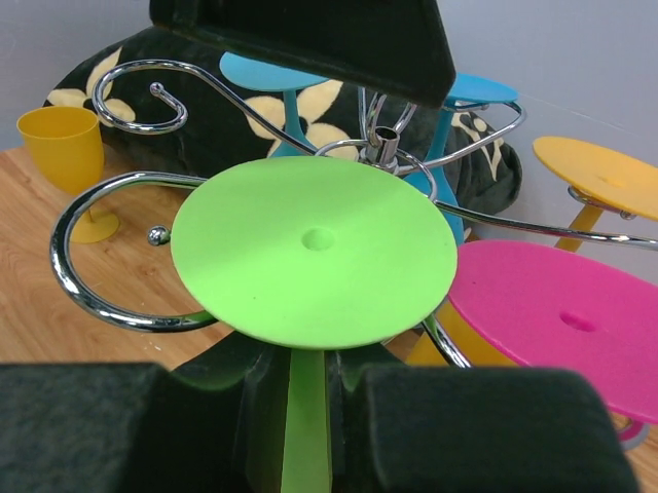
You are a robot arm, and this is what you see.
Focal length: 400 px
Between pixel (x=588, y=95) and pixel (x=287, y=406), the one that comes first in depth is pixel (x=287, y=406).
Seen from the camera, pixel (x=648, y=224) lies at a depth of 0.539 m.
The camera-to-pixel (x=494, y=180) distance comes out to 0.554 m.
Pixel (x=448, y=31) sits 0.582 m from the camera.
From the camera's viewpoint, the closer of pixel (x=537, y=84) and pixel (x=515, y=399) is pixel (x=515, y=399).
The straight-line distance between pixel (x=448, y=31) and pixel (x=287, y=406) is 0.619 m.
